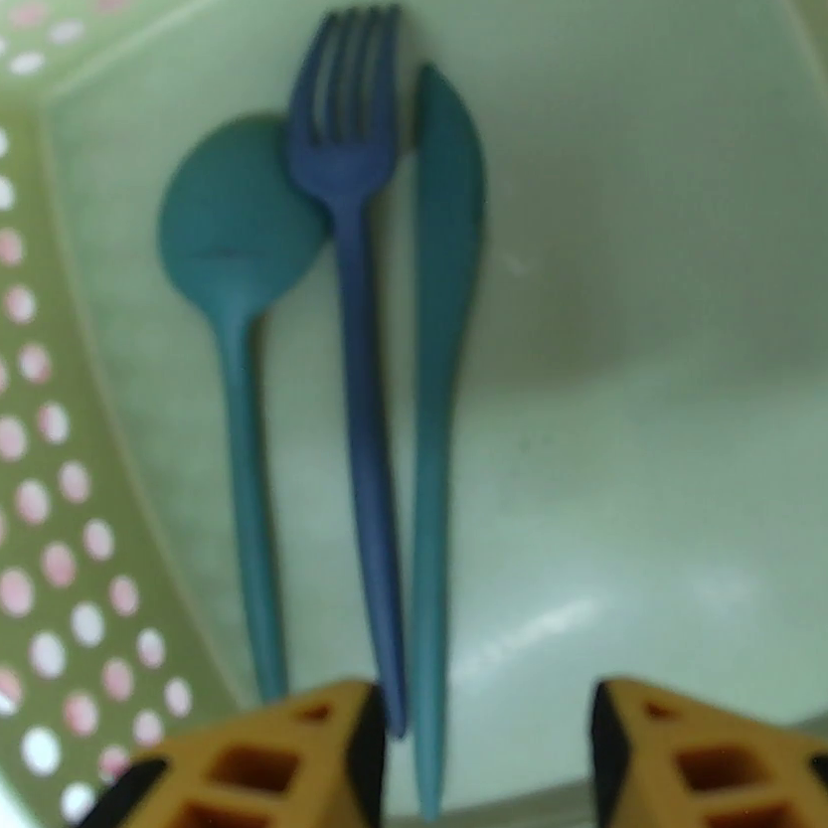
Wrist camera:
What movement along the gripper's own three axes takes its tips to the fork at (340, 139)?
3.2cm to the left, 7.2cm up, 7.7cm forward
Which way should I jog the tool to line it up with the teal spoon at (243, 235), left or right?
Left
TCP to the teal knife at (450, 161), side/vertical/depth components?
1.0cm to the left, 6.6cm up, 8.0cm forward
